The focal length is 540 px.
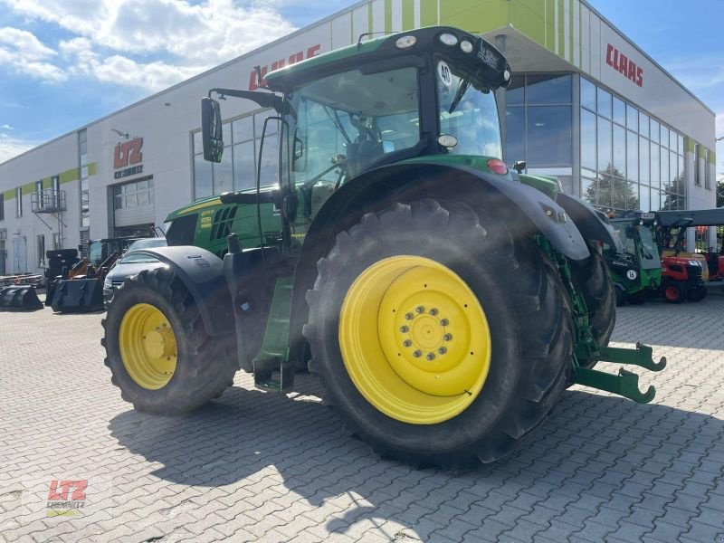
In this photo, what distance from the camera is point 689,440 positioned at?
3760 mm

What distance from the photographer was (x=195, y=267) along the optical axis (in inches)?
173

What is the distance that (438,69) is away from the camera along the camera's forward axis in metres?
3.65

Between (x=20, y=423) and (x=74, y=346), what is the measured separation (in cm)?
465

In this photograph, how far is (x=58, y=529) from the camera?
8.96 feet

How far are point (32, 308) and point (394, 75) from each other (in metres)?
16.2

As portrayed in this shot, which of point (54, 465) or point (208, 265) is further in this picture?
point (208, 265)

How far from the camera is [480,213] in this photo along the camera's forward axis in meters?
3.22

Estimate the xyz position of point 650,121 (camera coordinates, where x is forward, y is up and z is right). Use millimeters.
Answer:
(22125, 6138, 11812)

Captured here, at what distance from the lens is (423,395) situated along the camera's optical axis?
3516 millimetres

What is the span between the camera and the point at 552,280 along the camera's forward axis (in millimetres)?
3086

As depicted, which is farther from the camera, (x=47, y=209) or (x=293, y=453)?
(x=47, y=209)

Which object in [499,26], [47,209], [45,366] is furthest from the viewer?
[47,209]

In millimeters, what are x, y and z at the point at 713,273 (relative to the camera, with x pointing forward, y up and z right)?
(17688, -74, 11518)

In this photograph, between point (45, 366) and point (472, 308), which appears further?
point (45, 366)

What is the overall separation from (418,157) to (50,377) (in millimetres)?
5309

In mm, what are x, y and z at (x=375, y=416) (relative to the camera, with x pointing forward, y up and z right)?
(3357, -903, 82)

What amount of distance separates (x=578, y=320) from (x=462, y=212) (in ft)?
4.56

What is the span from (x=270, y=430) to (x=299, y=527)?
1502 millimetres

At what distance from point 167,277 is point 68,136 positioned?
3222 cm

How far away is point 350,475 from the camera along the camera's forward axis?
3.25 m

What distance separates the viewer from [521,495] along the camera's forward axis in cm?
294

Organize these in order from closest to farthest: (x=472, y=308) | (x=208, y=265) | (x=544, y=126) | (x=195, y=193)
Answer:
(x=472, y=308), (x=208, y=265), (x=544, y=126), (x=195, y=193)
